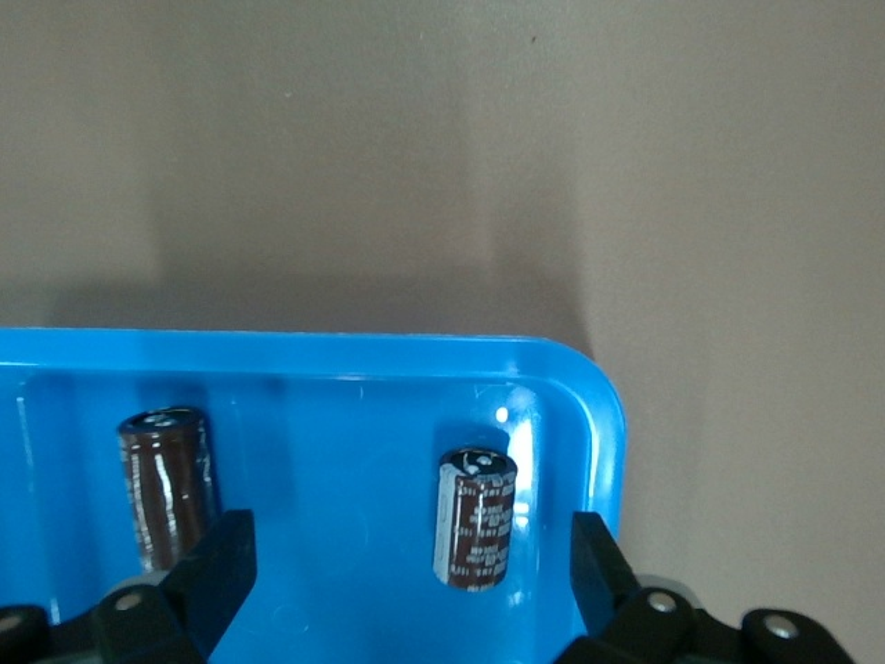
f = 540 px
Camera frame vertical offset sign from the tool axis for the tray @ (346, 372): up
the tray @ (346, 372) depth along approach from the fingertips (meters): 0.020
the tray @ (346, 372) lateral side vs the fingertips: left
